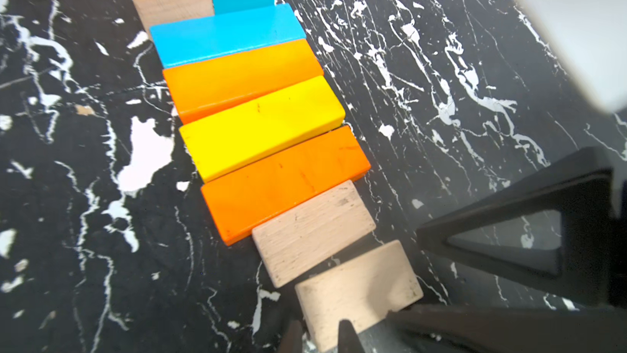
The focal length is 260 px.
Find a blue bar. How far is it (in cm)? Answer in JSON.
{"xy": [193, 40], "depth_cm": 15.0}
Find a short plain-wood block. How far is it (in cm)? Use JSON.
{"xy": [369, 286], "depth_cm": 12.8}
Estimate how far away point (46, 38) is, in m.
0.146
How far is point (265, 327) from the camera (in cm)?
12.5
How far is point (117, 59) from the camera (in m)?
0.152
